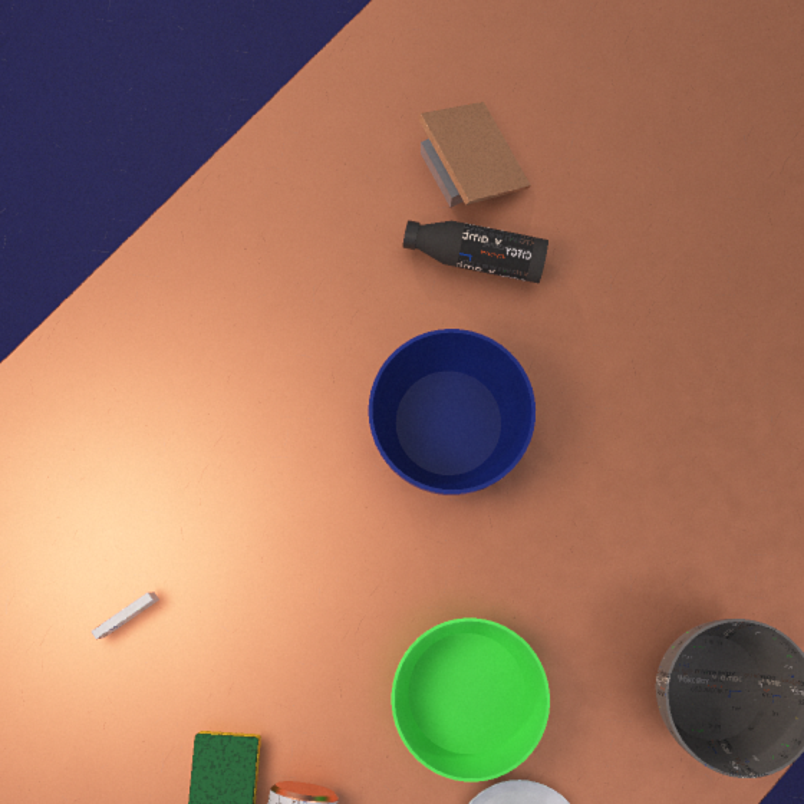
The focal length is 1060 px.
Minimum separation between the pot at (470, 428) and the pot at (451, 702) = 11.9 cm
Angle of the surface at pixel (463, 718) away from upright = 90°
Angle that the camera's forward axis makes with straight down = 10°
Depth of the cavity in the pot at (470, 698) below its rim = 5.6 cm
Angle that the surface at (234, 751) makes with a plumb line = 90°
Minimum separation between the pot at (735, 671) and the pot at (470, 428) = 22.5 cm
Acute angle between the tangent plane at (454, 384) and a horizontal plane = 0°
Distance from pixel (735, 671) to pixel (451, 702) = 29.0 cm
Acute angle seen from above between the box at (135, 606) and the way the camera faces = 55°
